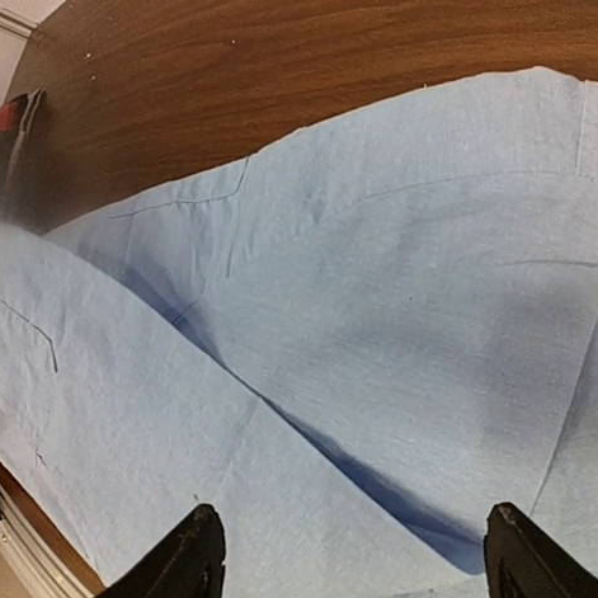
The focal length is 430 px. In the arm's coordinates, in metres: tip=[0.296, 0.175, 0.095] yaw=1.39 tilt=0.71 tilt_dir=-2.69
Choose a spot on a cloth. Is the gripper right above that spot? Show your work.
Cloth: pixel (354, 318)
Spot straight below the gripper: (436, 469)
Error right in the picture ≈ -0.028 m
Error up in the picture ≈ 0.059 m
Picture right, in the arm's axes = (cos(yaw), sin(yaw)) = (cos(1.39), sin(1.39)) = (0.180, 0.984)
Picture up, in the arm's axes = (-sin(yaw), cos(yaw)) = (-0.984, 0.180)
Move = error right * picture right + error up * picture up = -0.028 * (0.180, 0.984) + 0.059 * (-0.984, 0.180) = (-0.063, -0.017) m
New position = tip + move = (0.296, 0.175) + (-0.063, -0.017) = (0.233, 0.158) m
Length of the move = sqrt((-0.063)^2 + (-0.017)^2) = 0.065 m
Lined up (within 0.02 m)? 0.065 >= 0.02, so no
